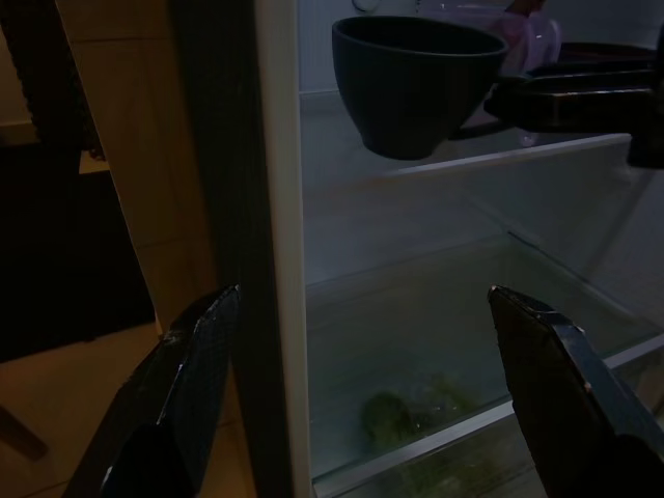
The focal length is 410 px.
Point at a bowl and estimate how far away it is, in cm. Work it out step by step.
Location: (425, 99)
Edge pixels: (338, 88), (490, 88)
Size in the image = 490 - 338 = 152 px
Real size: about 8.6 cm
Distance = focal length * real size / size in the image = 410 * 8.6 / 152 = 23.2 cm
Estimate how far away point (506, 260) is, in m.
0.609
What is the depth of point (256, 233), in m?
0.140
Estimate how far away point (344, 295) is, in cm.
57.3
